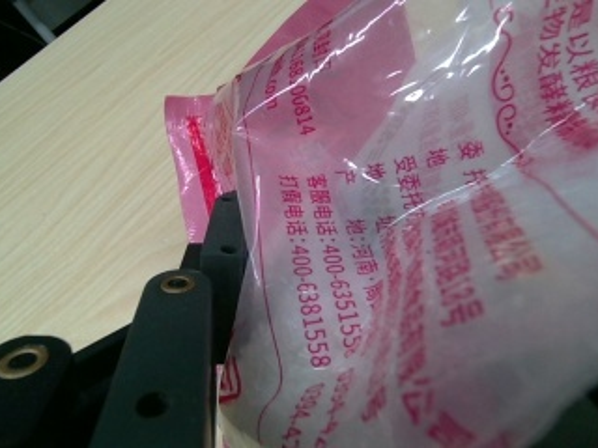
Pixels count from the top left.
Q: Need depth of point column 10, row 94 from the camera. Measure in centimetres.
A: Roughly 37.2 cm from the viewpoint.
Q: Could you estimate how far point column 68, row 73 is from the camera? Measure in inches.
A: Close to 14.1 in.
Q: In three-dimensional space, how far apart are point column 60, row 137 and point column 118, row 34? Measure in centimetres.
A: Roughly 12.8 cm in a straight line.
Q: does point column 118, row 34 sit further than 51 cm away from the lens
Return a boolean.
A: False
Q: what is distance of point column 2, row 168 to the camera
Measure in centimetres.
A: Looks like 30.6 cm.
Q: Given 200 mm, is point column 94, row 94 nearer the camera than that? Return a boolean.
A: False
